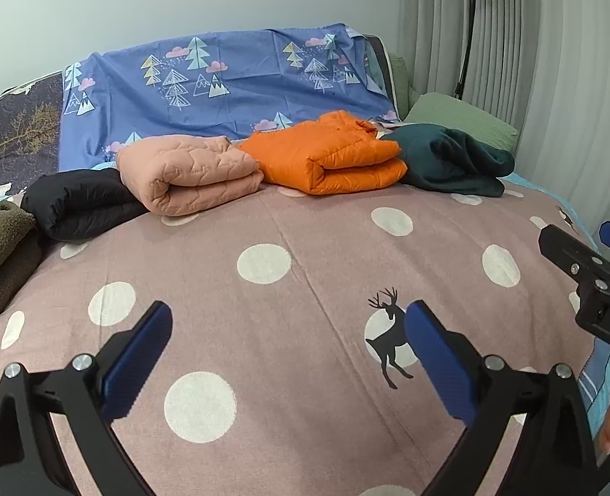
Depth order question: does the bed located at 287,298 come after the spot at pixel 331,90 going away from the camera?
no
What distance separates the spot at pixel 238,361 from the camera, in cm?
I'd say 26.1 cm.
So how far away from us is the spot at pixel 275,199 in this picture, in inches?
19.0 in from the camera.
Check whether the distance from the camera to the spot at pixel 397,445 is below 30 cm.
yes
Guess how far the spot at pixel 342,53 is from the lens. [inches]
I'd say 42.6 in.
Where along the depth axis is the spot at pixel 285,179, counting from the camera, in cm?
I'd estimate 48.8 cm.
